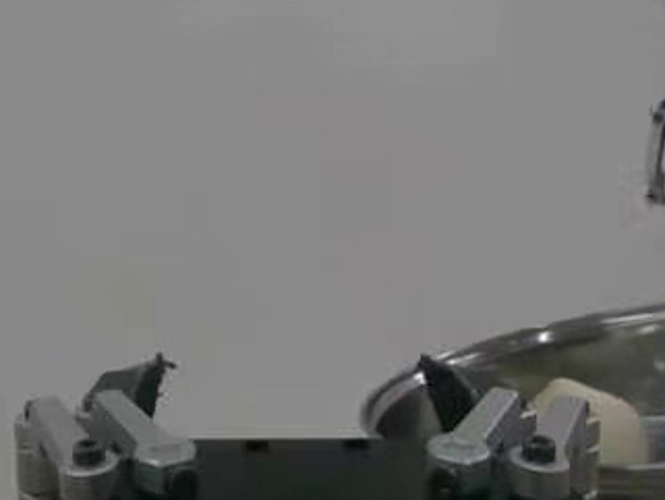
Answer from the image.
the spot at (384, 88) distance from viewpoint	70.0 cm
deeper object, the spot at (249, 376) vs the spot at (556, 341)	the spot at (249, 376)
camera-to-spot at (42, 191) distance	63.9 cm
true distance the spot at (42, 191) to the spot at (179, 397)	24.3 cm
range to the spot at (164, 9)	65.5 cm
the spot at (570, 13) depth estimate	73.5 cm
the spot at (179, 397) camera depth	67.2 cm
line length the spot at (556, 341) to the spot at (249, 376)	32.3 cm
